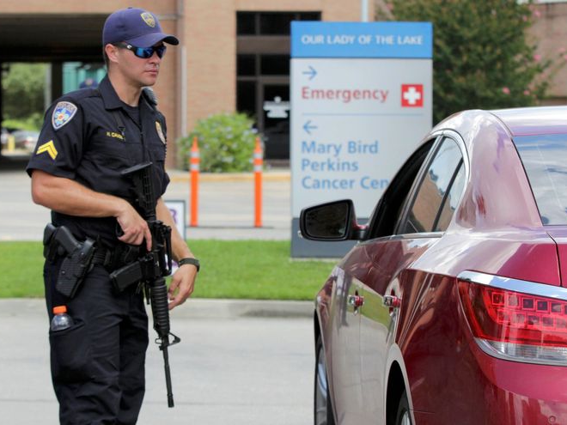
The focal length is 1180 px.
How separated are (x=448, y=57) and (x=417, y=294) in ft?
92.9

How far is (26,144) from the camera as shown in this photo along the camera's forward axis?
3033 inches

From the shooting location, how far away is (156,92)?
33742 millimetres

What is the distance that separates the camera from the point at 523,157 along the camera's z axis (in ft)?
11.2

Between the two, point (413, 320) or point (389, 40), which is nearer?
point (413, 320)

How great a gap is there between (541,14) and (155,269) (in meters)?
36.2

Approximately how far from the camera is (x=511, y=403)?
277 centimetres

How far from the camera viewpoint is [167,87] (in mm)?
34368

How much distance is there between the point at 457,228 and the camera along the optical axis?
11.1 feet

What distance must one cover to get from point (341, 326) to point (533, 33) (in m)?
35.8

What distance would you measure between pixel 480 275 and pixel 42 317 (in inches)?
307

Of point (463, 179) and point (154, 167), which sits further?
point (154, 167)

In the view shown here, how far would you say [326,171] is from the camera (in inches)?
522

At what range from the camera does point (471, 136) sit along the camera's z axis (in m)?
3.68

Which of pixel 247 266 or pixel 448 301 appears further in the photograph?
pixel 247 266

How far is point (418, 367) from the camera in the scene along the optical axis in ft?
10.5

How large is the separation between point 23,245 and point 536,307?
39.8 ft

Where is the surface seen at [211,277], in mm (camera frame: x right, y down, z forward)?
(-711, 647, 11678)

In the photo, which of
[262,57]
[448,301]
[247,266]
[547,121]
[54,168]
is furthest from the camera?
[262,57]

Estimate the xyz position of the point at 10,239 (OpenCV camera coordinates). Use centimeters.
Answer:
(-359, 36, 1551)

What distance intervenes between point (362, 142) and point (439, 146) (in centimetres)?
913

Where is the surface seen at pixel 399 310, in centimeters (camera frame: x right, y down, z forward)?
(34, 29, 351)

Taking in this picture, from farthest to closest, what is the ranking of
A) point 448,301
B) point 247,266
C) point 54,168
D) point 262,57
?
point 262,57, point 247,266, point 54,168, point 448,301
